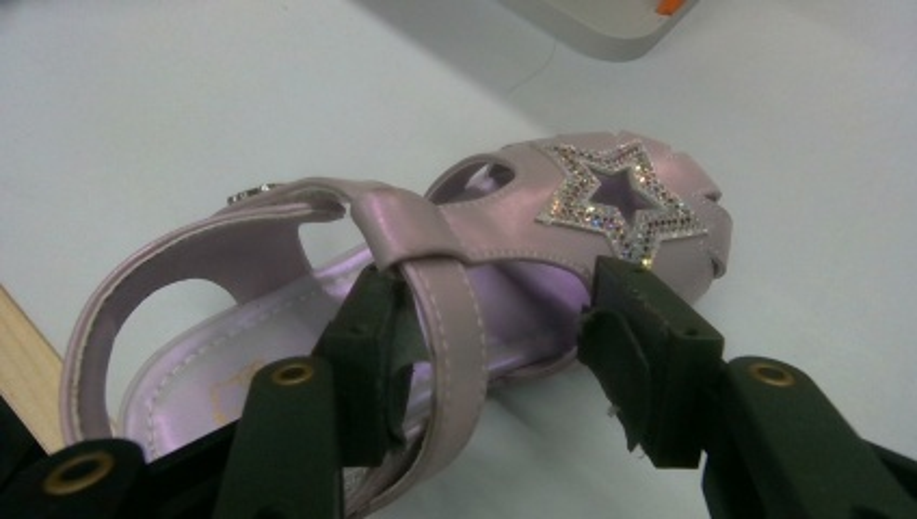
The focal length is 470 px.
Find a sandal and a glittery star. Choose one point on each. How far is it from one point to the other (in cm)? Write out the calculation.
Sandal: at (546, 204), depth ≈ 10.1 cm
Glittery star: at (613, 200), depth ≈ 11.3 cm
Gap across the image ≈ 1.9 cm
Depth gap = 11.3 - 10.1 = 1.2 cm
Distance = sqrt(gap across the image^2 + depth gap^2) = sqrt(1.9^2 + 1.2^2) = 2.2 cm
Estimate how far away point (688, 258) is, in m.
0.11
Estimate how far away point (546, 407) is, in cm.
14.4
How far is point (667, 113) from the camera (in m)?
0.20
